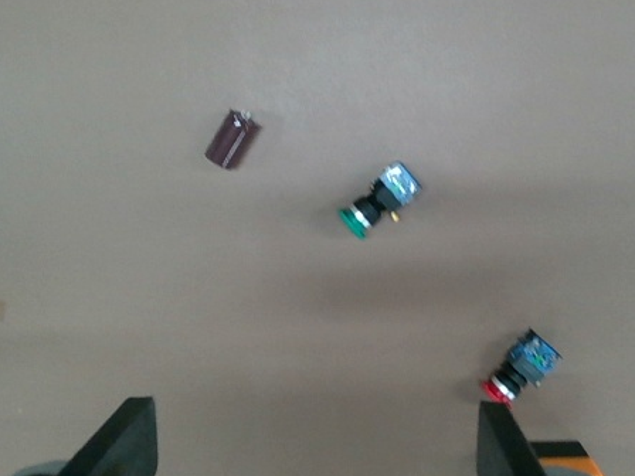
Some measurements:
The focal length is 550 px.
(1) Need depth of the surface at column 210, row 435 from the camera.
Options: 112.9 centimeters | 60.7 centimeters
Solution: 60.7 centimeters
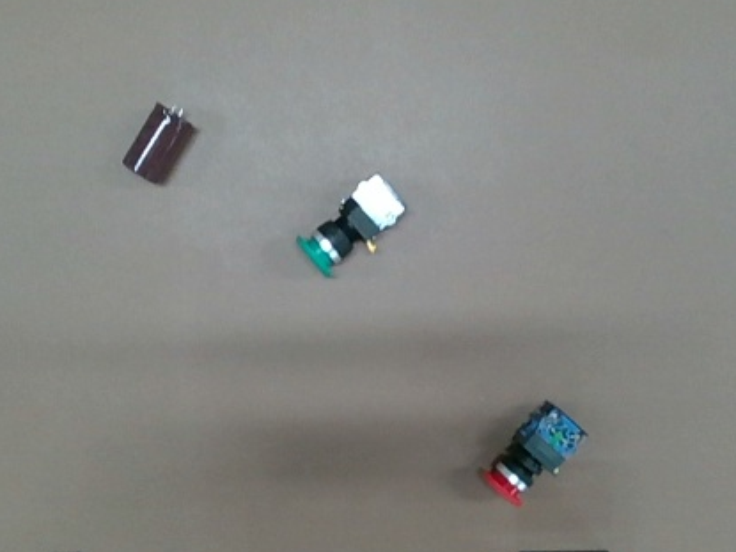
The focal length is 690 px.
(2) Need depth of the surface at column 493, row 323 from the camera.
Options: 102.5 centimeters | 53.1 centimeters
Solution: 53.1 centimeters
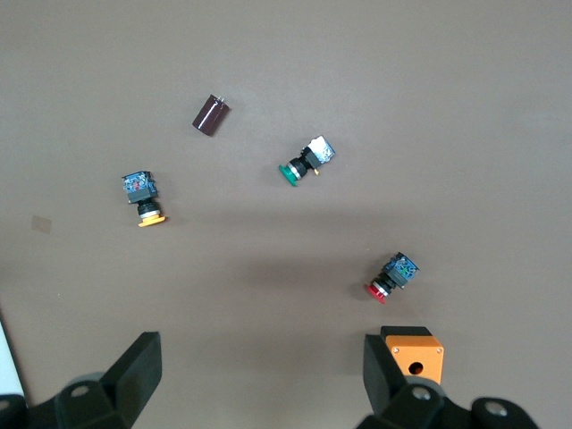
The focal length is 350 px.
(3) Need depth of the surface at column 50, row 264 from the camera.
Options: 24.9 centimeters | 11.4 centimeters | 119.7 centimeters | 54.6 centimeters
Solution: 54.6 centimeters
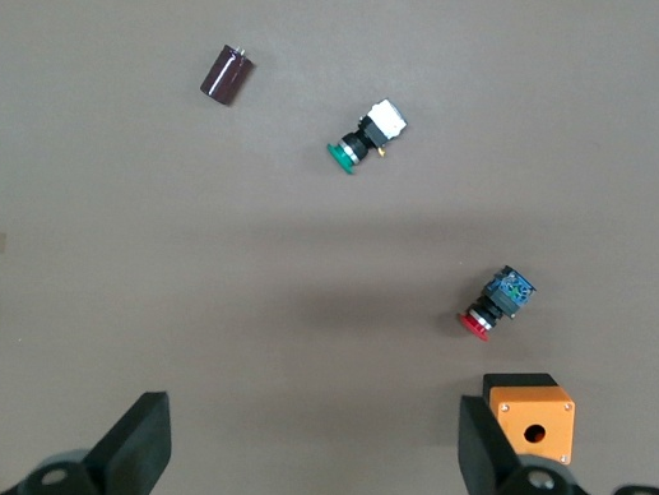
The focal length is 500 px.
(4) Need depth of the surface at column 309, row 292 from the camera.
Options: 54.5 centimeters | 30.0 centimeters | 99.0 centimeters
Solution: 54.5 centimeters
